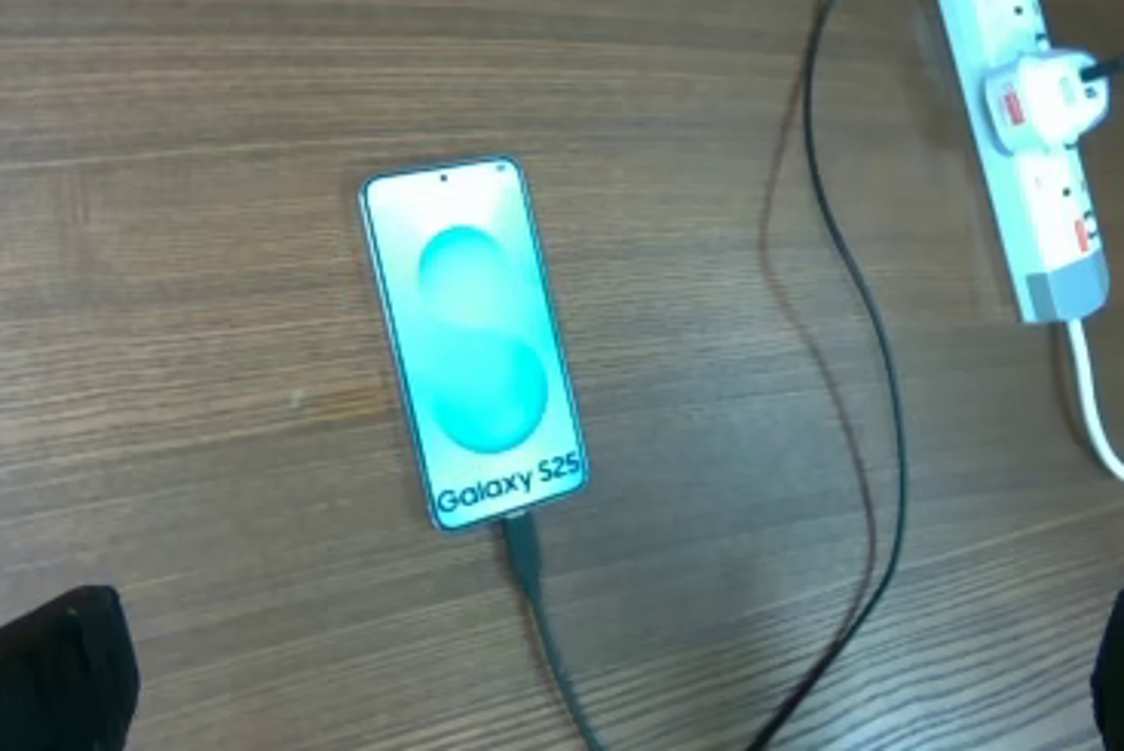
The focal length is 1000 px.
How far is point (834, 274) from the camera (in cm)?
52.0
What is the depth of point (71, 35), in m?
0.36
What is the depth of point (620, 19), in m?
0.47
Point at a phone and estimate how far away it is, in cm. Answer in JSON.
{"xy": [448, 213], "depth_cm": 41.4}
